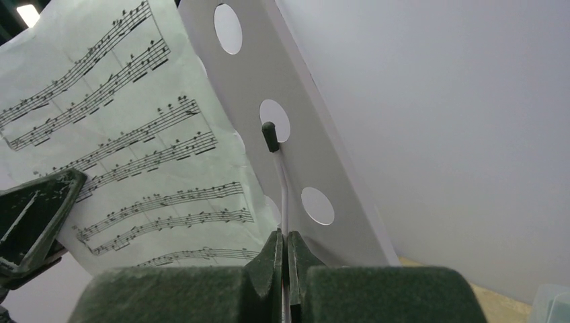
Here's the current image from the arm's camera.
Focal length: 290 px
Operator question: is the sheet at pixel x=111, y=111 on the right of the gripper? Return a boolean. false
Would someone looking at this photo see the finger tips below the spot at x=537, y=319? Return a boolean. false
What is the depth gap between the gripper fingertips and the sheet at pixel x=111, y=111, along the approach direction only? 0.089 m
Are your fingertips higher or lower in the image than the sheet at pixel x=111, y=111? lower
